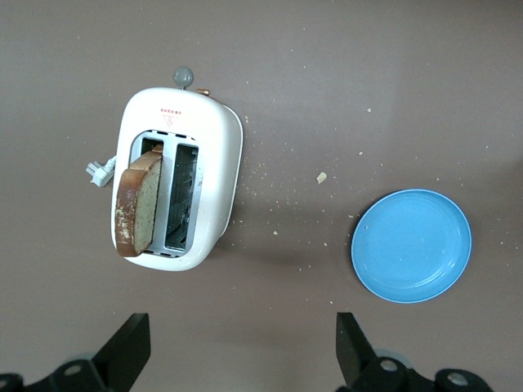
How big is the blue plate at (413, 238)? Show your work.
Physical span ≈ 19.5 cm
Edge pixels: (352, 246), (471, 246)
Span in the image = 471 - 352 = 119 px
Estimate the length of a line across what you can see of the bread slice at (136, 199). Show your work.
Physical span ≈ 11.1 cm
Edge pixels: (129, 256), (142, 154)
Span in the image = √((142 - 129)² + (256 - 154)²) = 103 px
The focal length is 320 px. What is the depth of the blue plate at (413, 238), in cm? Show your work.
Distance = focal length · physical span / span in the image = 320 · 19.5 / 119 = 52.4 cm
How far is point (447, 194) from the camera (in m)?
0.53
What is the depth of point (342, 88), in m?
0.50
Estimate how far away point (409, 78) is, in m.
0.49
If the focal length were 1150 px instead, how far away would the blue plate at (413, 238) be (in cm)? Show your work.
Distance = focal length · physical span / span in the image = 1150 · 19.5 / 119 = 188.4 cm
